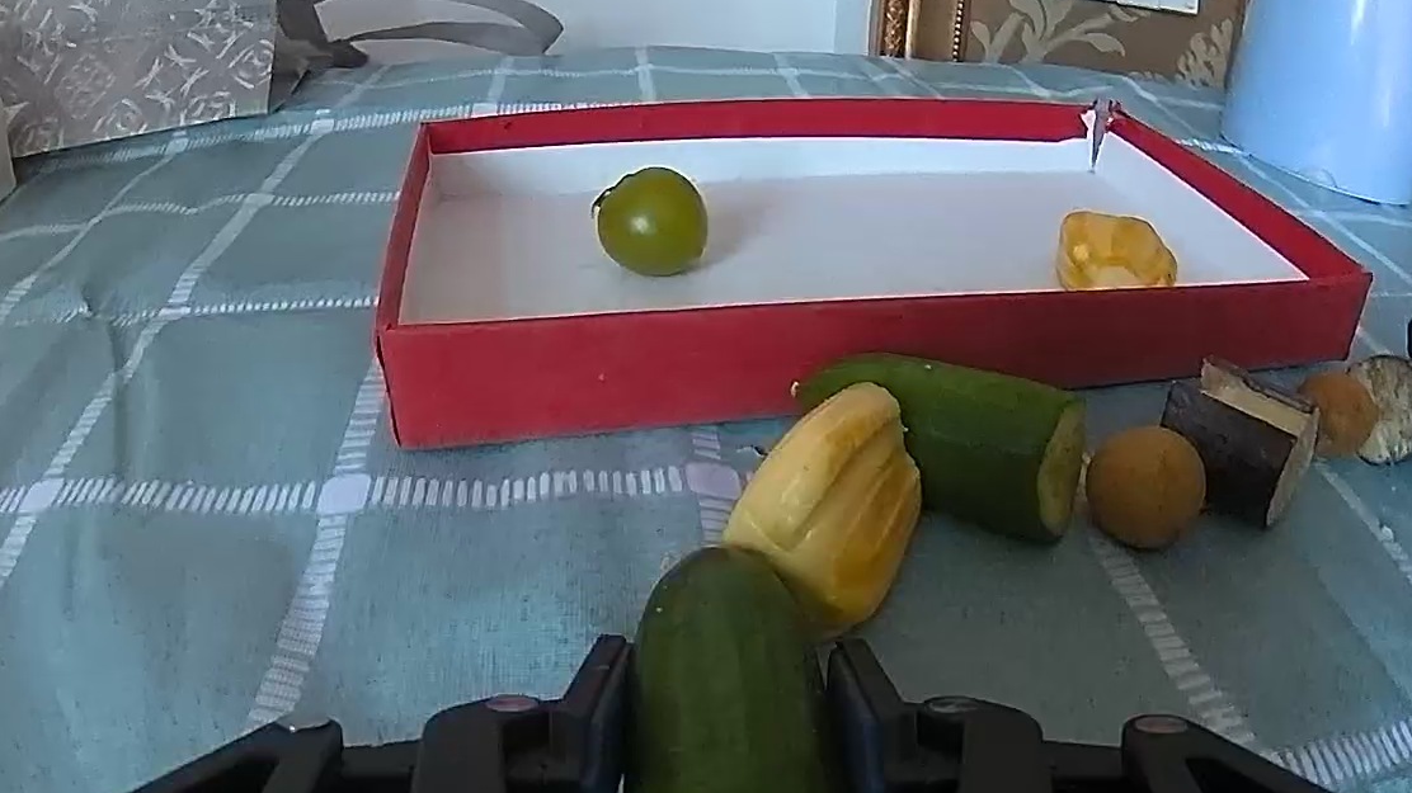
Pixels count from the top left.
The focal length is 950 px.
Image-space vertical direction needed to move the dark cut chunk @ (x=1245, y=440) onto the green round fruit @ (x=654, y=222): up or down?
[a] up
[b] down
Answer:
a
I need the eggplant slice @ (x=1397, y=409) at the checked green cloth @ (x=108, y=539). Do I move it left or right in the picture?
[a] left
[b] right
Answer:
a
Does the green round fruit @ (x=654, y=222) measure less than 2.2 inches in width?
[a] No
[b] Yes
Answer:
b
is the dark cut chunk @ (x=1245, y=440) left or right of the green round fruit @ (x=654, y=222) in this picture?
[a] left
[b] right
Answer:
b
